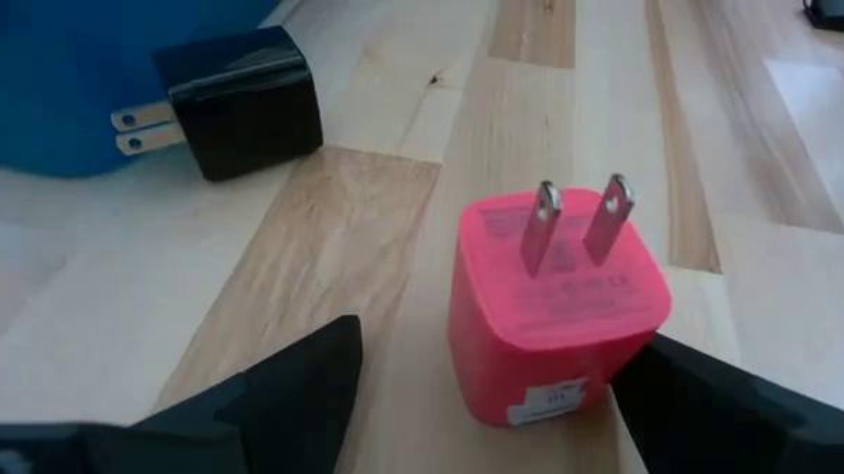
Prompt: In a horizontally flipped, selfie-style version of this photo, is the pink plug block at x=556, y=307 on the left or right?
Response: left

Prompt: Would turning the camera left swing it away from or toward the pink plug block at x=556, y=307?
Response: away from

